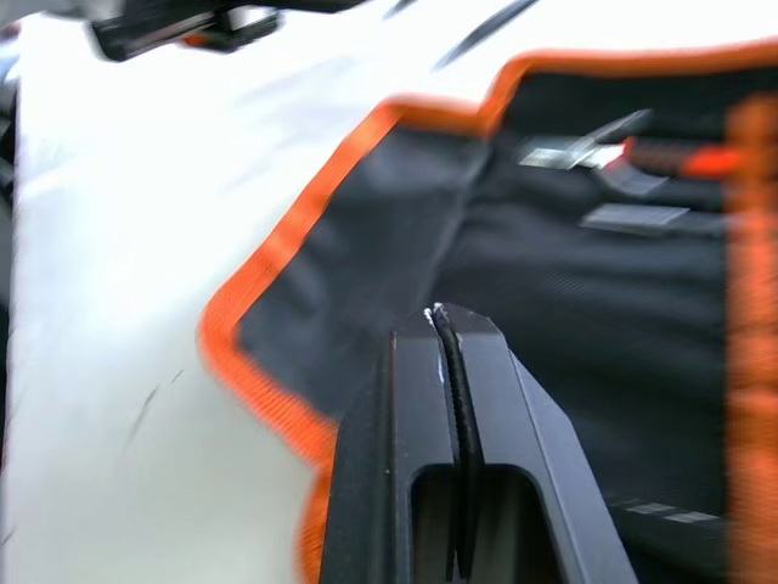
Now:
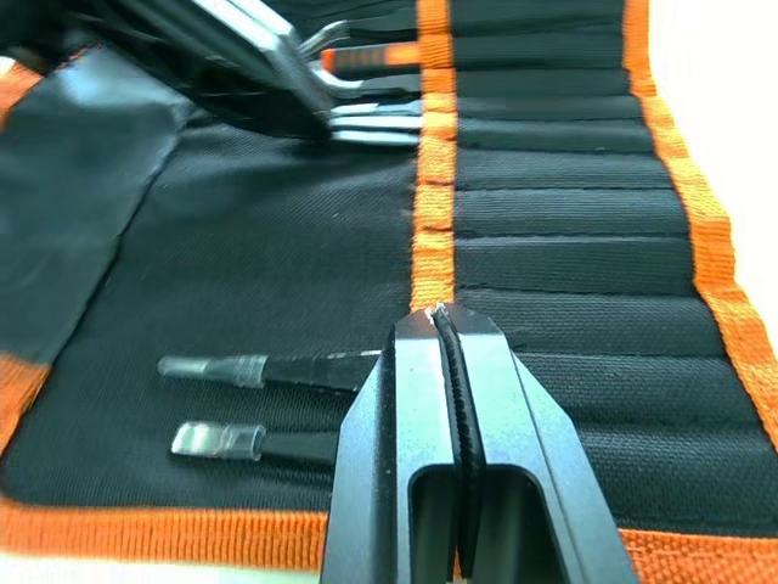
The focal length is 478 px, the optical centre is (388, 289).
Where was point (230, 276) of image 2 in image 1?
hidden
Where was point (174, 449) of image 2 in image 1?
hidden
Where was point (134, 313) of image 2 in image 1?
hidden
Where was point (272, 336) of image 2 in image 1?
hidden
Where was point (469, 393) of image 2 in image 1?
on the gripper
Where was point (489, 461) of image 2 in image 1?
on the gripper
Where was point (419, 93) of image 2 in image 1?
[729, 205]
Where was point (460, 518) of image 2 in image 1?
on the gripper
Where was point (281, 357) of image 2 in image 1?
hidden
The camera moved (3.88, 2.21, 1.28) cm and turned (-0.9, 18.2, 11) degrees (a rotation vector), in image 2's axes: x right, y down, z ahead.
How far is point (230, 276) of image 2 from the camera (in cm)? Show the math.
Match in image 1: hidden, so can't triangulate
Estimated depth ~ 13.0 cm
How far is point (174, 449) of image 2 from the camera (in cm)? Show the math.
Match in image 1: hidden, so can't triangulate
Estimated depth ~ 10.4 cm
